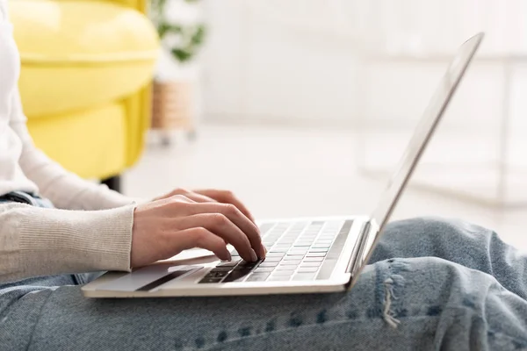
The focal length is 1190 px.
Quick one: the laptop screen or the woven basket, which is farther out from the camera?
woven basket
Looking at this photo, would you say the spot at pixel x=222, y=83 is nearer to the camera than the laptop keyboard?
No.
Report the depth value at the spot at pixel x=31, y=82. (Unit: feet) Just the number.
5.4
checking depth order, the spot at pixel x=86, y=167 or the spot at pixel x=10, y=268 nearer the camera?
spot at pixel x=10, y=268
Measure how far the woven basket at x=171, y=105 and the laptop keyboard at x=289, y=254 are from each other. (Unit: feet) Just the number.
9.9
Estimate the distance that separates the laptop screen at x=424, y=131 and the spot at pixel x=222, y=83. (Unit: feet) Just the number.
13.5
